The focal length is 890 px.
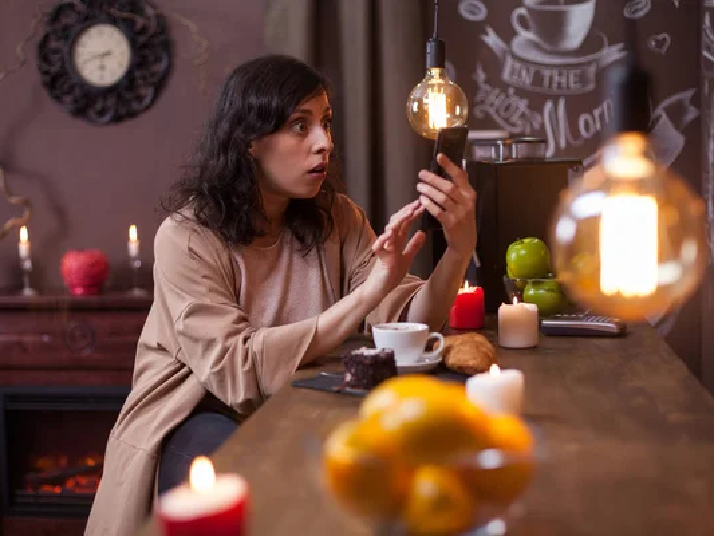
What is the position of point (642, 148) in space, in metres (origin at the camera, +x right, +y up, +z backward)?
(0.32, 0.13, -1.00)

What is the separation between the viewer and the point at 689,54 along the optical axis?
10.9ft

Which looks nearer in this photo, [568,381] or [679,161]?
[568,381]

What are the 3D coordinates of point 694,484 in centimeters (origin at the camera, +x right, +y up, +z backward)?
(38, -24, -102)

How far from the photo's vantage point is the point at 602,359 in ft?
5.58

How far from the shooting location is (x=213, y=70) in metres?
3.52

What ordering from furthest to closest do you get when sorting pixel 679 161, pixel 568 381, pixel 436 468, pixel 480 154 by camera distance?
pixel 679 161, pixel 480 154, pixel 568 381, pixel 436 468

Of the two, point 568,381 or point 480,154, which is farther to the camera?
point 480,154

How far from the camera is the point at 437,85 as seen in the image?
208 cm

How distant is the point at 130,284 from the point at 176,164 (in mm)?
521

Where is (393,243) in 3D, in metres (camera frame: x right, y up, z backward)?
(0.07, 0.05, -1.82)

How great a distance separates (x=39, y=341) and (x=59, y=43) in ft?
4.01

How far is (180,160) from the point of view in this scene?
357 cm

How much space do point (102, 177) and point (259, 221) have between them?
5.58ft

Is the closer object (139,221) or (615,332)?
(615,332)

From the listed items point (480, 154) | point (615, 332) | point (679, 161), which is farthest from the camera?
point (679, 161)

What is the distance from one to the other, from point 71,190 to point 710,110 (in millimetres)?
2458

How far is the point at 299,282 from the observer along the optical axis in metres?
2.15

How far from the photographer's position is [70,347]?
3176 mm

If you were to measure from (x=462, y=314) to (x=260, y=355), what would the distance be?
593 millimetres

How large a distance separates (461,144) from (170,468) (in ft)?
2.90

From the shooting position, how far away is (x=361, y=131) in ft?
10.7

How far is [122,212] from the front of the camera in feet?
11.9
